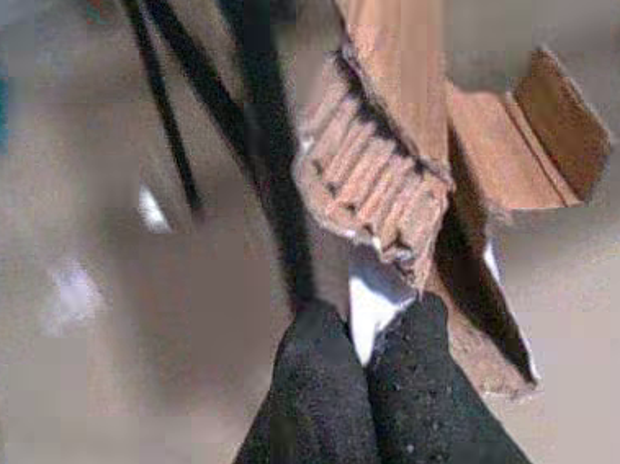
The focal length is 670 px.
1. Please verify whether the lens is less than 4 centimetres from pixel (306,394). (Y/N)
N
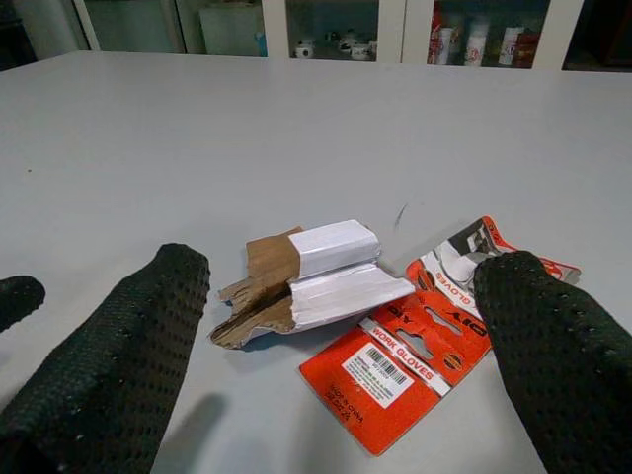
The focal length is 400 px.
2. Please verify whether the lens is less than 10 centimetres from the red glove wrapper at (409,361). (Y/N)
N
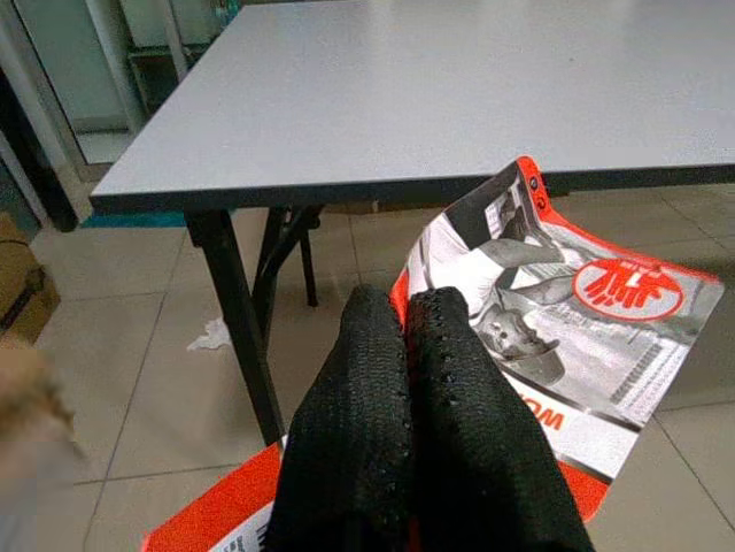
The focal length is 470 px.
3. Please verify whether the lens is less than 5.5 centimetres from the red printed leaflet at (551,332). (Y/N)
N
